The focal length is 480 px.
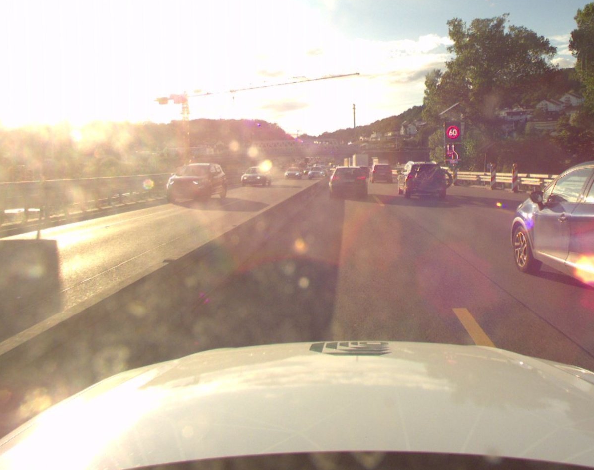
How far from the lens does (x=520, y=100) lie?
2399 inches

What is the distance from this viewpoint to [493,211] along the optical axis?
14734mm

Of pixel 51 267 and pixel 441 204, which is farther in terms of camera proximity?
pixel 441 204

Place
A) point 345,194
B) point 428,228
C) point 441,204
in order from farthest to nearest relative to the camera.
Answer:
point 345,194
point 441,204
point 428,228

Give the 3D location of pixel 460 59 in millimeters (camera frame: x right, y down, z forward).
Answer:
(22565, -23584, 61809)

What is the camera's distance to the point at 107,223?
13.5 meters

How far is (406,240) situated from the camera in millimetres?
9404

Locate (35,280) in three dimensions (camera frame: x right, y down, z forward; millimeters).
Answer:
(-3421, 543, 6967)

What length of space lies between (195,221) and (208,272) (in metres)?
7.63

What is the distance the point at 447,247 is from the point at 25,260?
7.05m

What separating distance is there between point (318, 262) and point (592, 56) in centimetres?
6310

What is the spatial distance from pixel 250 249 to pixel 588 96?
7309 centimetres

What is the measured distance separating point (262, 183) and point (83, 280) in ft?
97.1

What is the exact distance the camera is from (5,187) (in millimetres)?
14869

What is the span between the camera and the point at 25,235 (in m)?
11.4

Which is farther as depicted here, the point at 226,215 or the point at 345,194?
the point at 345,194

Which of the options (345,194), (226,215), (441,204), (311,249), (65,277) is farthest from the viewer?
(345,194)

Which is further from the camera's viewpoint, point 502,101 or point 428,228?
point 502,101

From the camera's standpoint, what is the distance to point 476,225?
11.3m

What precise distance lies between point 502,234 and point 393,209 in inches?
243

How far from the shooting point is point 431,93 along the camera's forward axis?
6926 centimetres

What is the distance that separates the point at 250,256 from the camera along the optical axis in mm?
8124

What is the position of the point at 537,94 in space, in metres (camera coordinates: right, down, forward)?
(36.18, -20.48, 67.00)
